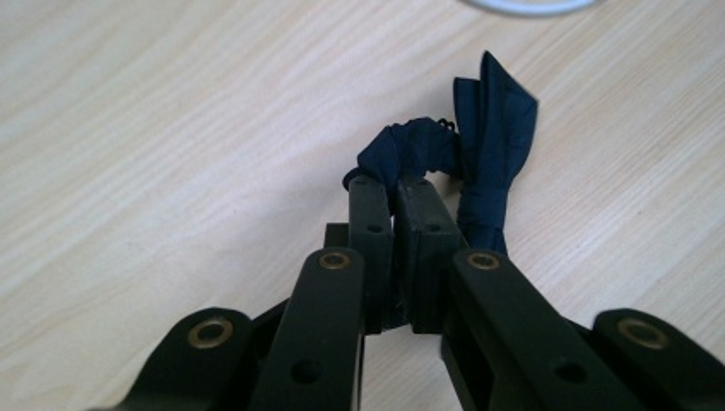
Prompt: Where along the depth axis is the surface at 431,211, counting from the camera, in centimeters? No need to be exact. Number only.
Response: 10

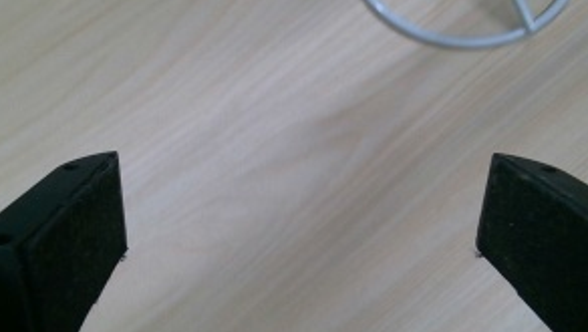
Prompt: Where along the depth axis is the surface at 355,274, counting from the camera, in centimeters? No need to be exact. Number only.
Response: 23

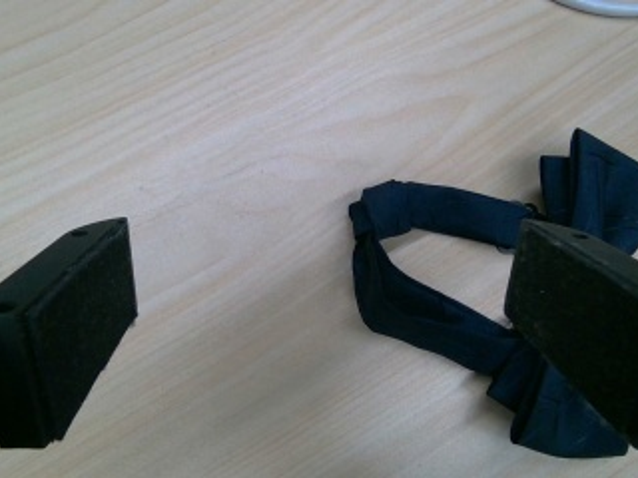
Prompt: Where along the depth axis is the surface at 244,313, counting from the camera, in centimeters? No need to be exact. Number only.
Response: 17

